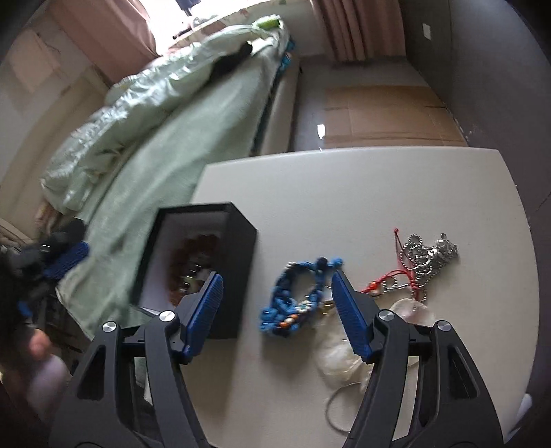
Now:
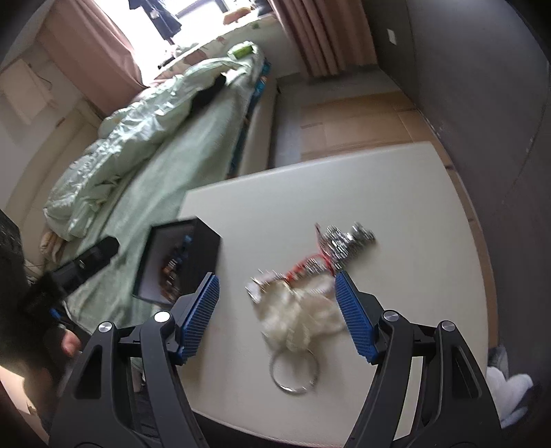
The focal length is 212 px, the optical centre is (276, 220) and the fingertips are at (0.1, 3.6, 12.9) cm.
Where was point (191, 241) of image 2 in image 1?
[222, 233]
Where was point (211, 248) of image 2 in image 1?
[247, 246]
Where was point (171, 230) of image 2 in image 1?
[189, 215]
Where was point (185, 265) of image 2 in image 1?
[214, 265]
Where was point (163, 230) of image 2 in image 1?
[177, 215]
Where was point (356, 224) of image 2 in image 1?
[440, 234]
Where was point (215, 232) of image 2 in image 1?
[251, 224]
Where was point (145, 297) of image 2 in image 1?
[149, 298]
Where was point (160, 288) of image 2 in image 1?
[169, 291]
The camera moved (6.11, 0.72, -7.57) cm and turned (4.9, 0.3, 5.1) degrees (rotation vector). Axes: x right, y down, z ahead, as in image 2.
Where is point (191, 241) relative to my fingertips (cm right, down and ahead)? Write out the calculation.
Same point in image 1: (222, 233)
Lens distortion: too large to triangulate
Depth by eye ≈ 24.2 cm
Right of the camera ≈ -10.3 cm
Down from the camera ≈ 2.5 cm
From the fingertips = (right, down, depth) - fingertips = (-10.3, 2.5, 24.2) - (0.1, 3.6, 12.9) = (-10.4, -1.1, 11.3) cm
Is that point where the fingertips would close? no
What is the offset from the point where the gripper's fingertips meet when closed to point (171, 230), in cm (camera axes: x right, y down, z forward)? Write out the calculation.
Same point in image 1: (189, 215)
Lens distortion: too large to triangulate
Depth by eye ≈ 29.2 cm
Right of the camera ≈ -15.7 cm
Down from the camera ≈ 1.4 cm
From the fingertips = (right, down, depth) - fingertips = (-15.7, 1.4, 29.2) - (0.1, 3.6, 12.9) = (-15.8, -2.2, 16.3) cm
Is that point where the fingertips would close? no
